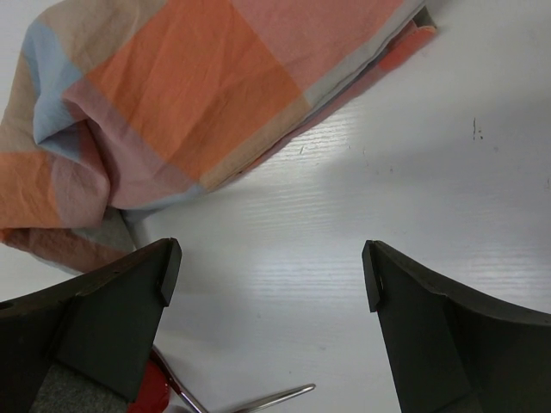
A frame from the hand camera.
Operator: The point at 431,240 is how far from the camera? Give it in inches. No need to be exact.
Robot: 9 in
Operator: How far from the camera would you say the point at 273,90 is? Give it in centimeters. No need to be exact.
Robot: 23 cm
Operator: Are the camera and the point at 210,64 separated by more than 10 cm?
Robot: yes
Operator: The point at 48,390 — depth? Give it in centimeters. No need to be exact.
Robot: 7 cm
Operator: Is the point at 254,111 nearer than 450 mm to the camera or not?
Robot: yes
